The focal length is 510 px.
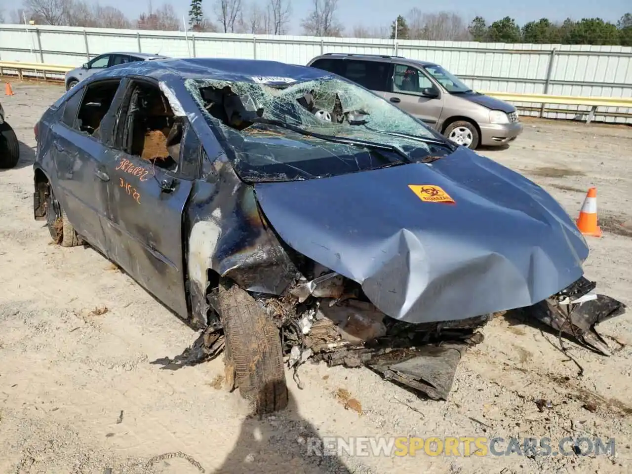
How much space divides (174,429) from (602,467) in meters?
2.11

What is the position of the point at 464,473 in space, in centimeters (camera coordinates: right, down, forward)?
(70, 111, 239)

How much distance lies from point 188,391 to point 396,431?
3.87 feet

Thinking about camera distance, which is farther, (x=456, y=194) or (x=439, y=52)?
(x=439, y=52)

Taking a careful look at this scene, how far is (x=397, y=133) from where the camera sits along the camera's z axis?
384 cm

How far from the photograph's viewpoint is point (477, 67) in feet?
56.4

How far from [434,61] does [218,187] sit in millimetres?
16788

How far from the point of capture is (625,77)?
15.3 meters

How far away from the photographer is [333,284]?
9.02 feet

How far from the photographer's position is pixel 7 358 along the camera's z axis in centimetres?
317

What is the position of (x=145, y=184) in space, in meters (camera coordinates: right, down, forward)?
(-1.04, -0.32, 3.10)

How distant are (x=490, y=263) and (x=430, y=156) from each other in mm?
1313

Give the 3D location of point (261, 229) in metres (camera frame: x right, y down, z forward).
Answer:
(-0.28, -0.04, 2.62)

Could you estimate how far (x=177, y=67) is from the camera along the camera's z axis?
3.56 m

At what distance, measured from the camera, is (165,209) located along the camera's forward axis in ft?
9.53

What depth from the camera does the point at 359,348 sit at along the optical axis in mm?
2963

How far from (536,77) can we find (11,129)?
49.6 feet

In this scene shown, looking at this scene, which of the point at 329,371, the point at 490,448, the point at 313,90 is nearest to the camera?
the point at 490,448

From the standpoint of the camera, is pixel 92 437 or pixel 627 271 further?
pixel 627 271

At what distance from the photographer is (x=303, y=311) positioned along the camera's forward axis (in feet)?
9.60

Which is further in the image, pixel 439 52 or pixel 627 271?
pixel 439 52

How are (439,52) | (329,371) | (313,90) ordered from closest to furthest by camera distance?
(329,371) < (313,90) < (439,52)

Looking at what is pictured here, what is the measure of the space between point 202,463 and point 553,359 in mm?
2232
